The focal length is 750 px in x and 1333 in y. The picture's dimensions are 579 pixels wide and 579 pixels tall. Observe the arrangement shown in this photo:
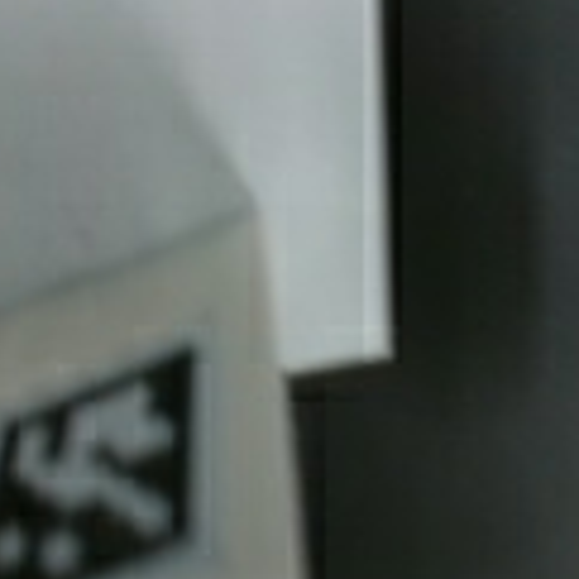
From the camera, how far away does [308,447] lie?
0.102 meters

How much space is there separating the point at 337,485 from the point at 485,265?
0.026m

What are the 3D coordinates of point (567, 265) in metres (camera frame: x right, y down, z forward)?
(0.037, -0.002, 0.098)

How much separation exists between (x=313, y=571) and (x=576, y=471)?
0.038m

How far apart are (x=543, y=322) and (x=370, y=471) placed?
0.026 m

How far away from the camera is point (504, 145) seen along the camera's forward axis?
94mm

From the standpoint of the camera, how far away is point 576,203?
0.316ft

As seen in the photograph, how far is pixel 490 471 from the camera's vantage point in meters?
0.105

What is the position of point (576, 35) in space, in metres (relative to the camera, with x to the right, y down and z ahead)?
(0.035, -0.018, 0.092)

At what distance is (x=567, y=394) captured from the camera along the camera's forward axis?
10.3 cm

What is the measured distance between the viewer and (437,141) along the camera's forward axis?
0.307ft

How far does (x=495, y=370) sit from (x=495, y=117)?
0.79 inches

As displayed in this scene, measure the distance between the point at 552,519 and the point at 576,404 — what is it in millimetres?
11

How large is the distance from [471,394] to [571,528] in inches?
0.82

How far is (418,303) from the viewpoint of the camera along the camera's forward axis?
98 millimetres

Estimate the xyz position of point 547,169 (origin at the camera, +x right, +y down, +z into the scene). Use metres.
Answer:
(0.033, -0.009, 0.095)

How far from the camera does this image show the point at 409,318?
9.9cm

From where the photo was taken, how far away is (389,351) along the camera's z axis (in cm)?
10.0
